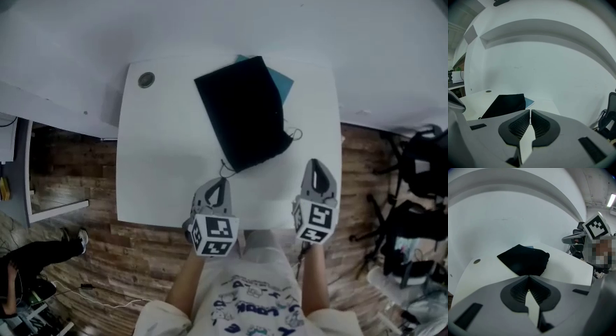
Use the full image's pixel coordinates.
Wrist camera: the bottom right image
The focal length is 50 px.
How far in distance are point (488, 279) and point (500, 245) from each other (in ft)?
1.004

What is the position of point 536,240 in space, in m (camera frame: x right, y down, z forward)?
(0.054, -0.136, 0.584)

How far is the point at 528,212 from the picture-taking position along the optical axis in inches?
15.62

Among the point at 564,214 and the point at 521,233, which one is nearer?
the point at 521,233

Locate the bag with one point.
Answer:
(523, 260)

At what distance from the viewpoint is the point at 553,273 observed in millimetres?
245

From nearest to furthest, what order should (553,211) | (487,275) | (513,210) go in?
(487,275), (513,210), (553,211)

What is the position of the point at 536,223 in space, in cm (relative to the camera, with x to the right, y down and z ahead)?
(5.8, -31.2, 49.4)

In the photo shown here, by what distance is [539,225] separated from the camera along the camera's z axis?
0.521 metres

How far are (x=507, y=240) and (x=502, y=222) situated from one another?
0.531ft

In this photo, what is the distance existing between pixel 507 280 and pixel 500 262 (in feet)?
0.858

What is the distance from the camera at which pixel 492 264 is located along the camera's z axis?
0.869 ft

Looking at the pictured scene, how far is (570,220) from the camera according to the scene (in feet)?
2.781

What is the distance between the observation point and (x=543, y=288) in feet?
0.212

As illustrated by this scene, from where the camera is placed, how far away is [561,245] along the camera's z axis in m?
0.996

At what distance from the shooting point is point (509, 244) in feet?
1.434

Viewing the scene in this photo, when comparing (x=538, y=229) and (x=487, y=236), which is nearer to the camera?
(x=487, y=236)

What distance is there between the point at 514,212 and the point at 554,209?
544mm
